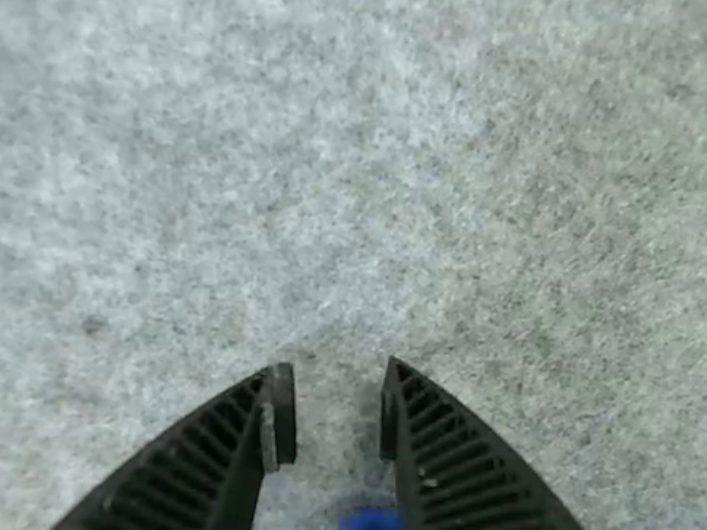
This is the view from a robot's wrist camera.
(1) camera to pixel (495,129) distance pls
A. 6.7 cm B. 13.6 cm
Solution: B.
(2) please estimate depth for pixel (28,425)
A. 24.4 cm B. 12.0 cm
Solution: B.
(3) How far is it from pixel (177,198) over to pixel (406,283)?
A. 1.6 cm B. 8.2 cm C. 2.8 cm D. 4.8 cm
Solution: D.
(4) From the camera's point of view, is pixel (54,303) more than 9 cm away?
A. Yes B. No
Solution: A.
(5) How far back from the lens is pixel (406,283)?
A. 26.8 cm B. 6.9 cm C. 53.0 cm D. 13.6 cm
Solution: D.
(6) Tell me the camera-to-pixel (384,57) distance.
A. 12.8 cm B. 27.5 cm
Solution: A.
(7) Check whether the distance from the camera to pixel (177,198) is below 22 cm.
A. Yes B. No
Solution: A.
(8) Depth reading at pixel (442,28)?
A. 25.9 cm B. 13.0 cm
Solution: B.
